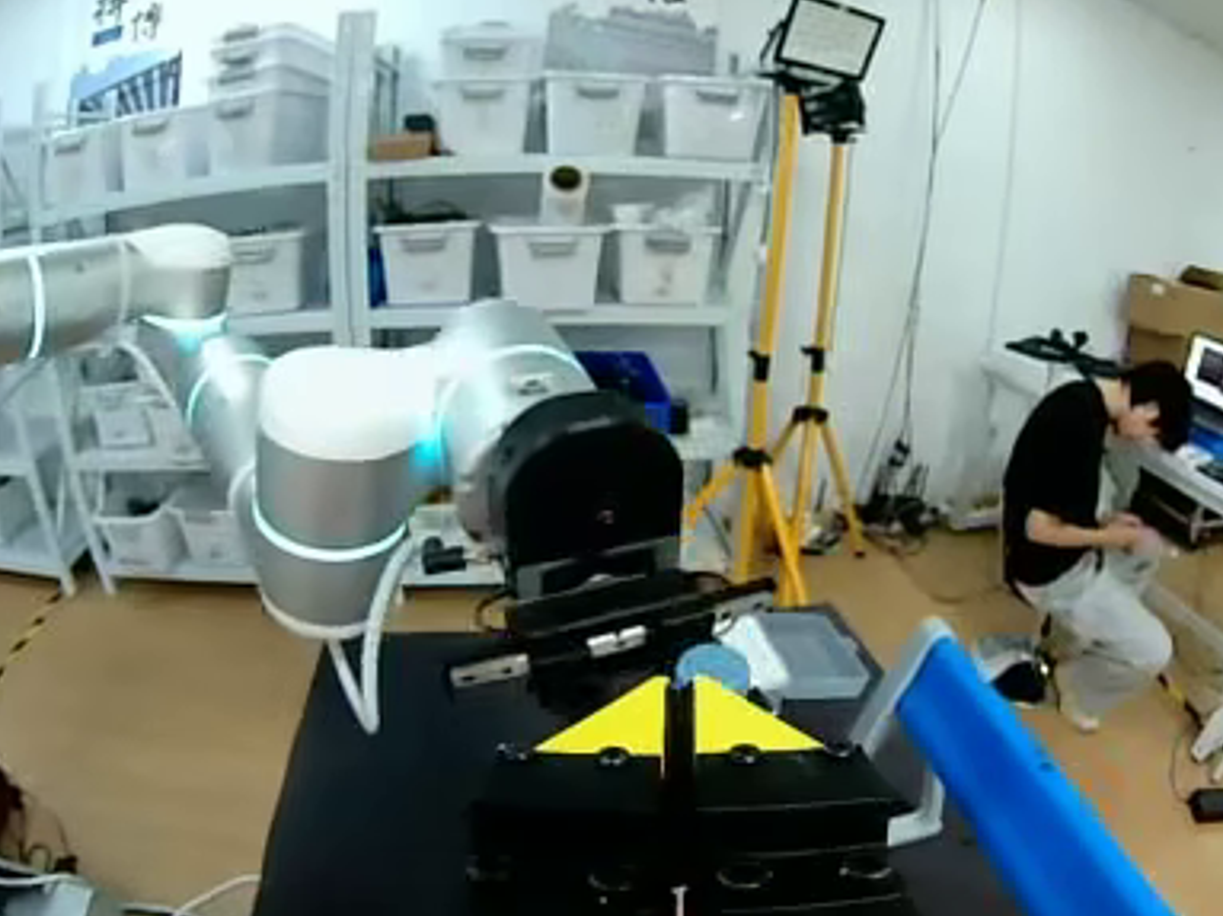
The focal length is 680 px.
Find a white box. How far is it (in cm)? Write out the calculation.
Location: (547, 260)
Edge pixels: (501, 264), (596, 269)
Size in the image = sqrt((596 - 501)^2 + (269 - 264)^2) = 95 px
Actual size ≈ 25.2 cm
Depth = focal length * actual size / size in the image = 680 * 25.2 / 95 = 180.4 cm
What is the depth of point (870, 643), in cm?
205.3
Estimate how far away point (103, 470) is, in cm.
183.5
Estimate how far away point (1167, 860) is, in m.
1.102
